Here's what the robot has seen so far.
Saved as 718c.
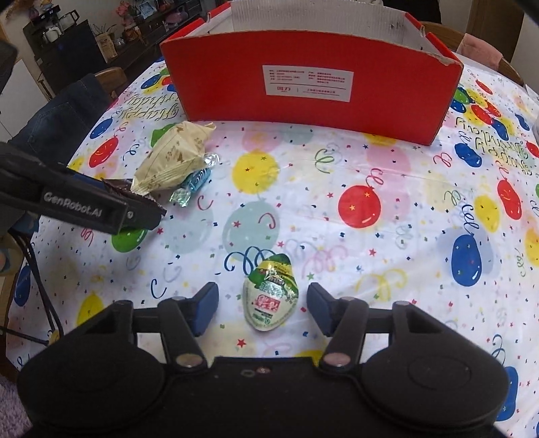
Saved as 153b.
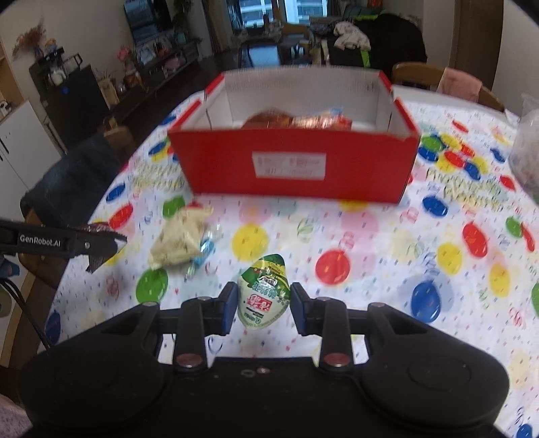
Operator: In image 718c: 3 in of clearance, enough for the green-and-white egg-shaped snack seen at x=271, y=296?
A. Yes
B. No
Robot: A. Yes
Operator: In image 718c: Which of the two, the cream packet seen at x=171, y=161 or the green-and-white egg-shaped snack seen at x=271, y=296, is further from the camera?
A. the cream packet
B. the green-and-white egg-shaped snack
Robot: A. the cream packet
